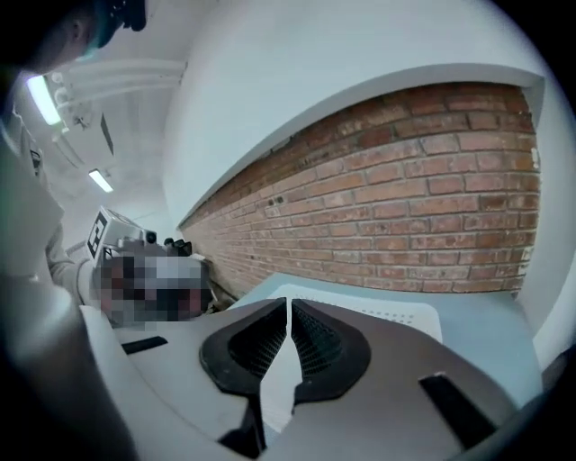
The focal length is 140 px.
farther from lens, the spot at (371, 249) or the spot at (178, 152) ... the spot at (178, 152)
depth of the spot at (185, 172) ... 112 centimetres
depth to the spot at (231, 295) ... 200 centimetres
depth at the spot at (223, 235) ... 129 centimetres
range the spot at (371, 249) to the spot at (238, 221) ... 90 centimetres
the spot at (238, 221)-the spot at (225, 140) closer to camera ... the spot at (225, 140)
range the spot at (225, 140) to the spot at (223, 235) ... 94 centimetres
